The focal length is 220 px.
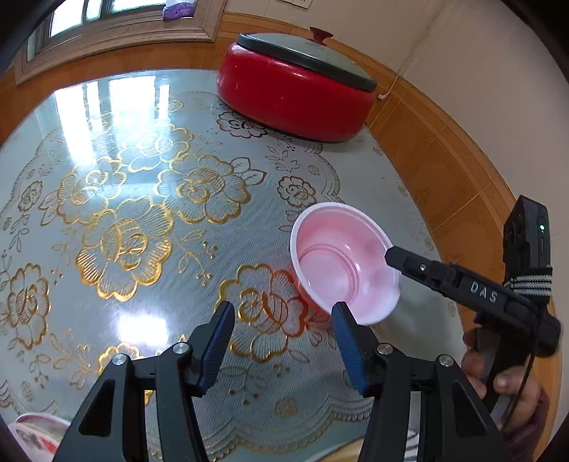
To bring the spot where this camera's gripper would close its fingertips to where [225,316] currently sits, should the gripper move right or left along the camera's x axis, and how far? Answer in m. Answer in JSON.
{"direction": "left", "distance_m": 0.029}

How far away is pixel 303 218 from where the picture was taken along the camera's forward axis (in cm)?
18.1

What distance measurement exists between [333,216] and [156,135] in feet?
0.913

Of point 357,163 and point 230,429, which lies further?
point 357,163

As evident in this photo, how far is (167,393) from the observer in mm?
51

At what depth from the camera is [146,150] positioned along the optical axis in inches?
9.20

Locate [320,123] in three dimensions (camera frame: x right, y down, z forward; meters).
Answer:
(0.063, -0.209, 0.320)

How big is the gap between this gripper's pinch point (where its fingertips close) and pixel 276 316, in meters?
0.069

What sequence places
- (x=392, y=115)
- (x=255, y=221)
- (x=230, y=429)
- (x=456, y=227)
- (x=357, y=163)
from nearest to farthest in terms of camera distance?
(x=230, y=429), (x=255, y=221), (x=357, y=163), (x=456, y=227), (x=392, y=115)

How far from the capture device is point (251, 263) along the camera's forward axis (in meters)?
0.210

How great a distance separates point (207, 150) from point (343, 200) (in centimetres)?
20.6

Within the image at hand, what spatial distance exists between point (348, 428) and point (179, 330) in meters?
0.187

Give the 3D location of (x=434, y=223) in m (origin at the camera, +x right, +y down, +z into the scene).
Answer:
(0.790, -0.130, 0.946)

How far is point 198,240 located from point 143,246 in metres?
0.057

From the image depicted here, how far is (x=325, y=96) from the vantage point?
0.280 m

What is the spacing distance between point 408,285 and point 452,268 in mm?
176

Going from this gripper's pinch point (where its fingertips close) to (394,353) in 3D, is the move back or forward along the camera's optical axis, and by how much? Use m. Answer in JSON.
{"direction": "back", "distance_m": 0.059}

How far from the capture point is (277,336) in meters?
0.184

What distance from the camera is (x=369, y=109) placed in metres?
0.342

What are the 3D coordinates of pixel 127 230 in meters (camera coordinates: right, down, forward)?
(-0.157, -0.018, 0.179)

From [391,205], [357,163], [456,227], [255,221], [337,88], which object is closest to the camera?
[255,221]

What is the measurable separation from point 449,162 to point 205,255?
1189mm

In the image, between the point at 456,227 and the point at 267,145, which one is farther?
the point at 456,227

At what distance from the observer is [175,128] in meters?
0.272

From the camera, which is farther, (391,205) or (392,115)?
(392,115)

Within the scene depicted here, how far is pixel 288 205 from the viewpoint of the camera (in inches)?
10.35

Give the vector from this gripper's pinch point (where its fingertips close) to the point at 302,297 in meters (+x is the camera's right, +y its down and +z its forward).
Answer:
(0.019, 0.013, 0.080)
